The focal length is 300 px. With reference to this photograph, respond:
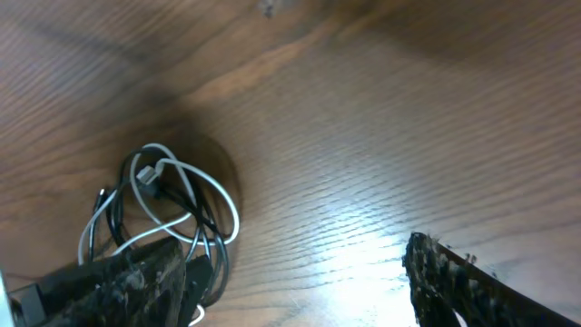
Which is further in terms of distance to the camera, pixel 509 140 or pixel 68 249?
pixel 68 249

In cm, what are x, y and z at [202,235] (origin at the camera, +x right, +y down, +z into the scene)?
(-7.5, 6.5, 26.0)

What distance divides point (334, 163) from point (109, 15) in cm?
22.6

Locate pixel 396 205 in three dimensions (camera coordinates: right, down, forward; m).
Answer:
(0.077, 0.031, 0.210)

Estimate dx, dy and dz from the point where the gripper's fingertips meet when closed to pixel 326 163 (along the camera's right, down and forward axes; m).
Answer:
(0.029, -0.034, 0.124)

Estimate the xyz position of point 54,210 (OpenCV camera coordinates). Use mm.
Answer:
(-258, 53, 323)

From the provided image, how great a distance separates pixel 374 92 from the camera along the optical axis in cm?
19.8

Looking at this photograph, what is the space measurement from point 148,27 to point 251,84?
102mm

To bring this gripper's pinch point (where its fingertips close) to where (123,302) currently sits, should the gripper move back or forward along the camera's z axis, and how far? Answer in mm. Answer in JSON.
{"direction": "back", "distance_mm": 31}

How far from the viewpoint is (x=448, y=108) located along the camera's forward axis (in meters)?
0.186

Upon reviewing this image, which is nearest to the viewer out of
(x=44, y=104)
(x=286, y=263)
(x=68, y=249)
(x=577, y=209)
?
(x=577, y=209)

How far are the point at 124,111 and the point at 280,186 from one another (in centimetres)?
15.8

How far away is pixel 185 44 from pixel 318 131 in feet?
0.414

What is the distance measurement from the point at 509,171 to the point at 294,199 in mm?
145

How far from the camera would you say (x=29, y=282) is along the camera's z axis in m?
0.367

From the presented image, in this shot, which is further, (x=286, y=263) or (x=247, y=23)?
(x=286, y=263)

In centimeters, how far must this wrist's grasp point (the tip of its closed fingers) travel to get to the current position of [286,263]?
16.1

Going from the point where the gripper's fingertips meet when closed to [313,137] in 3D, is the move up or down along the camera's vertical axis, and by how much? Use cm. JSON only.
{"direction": "up", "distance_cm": 5.3}

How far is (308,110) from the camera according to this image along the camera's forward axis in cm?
21.4

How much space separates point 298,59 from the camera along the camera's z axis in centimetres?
20.9

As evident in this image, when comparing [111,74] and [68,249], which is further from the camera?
[68,249]

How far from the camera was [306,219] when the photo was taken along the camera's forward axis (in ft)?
0.766

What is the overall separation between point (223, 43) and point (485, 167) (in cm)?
20.2

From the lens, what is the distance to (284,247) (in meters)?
0.245

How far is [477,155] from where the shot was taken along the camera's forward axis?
18.7cm

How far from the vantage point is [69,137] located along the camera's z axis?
11.52 inches

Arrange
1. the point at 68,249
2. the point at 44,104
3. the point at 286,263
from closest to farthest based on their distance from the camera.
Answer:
the point at 286,263 → the point at 44,104 → the point at 68,249
